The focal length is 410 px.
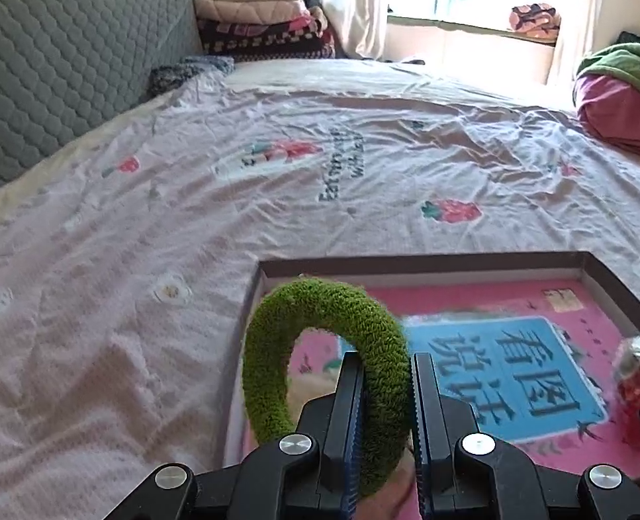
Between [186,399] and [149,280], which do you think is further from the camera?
[149,280]

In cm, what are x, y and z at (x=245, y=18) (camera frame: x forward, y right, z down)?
(158.9, -37.8, -107.1)

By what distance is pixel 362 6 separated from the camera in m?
2.230

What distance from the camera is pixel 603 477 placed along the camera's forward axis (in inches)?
2.25

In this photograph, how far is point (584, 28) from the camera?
2.121 metres

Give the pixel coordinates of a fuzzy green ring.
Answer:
(325, 382)

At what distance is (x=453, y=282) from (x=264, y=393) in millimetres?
244

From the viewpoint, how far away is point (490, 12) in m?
2.444

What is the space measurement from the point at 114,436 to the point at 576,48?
10.474 feet

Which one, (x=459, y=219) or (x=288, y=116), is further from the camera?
(x=288, y=116)

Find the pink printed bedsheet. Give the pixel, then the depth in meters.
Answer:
[87,282], 0.335 meters

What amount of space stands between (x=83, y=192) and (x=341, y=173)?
362mm

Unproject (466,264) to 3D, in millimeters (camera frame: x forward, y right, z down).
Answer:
(334, 125, 4)

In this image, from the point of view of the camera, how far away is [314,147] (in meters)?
0.612

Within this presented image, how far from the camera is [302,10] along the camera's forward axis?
1645 mm

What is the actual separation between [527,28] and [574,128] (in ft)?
7.336

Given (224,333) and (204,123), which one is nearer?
(224,333)

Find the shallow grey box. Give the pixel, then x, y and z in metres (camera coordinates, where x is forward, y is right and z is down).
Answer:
(617, 286), at (0.282, 0.251, 0.023)

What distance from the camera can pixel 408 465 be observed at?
0.172 meters

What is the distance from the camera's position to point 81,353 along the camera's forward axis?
0.264 m
